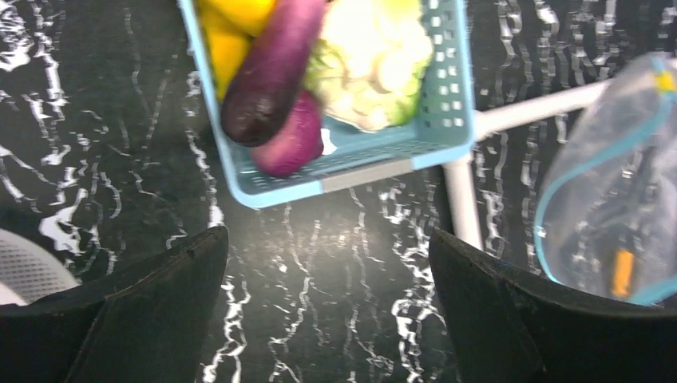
fingertip-to-cabbage distance = 17cm
fingertip-to-light-blue basket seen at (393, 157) distance = 16cm
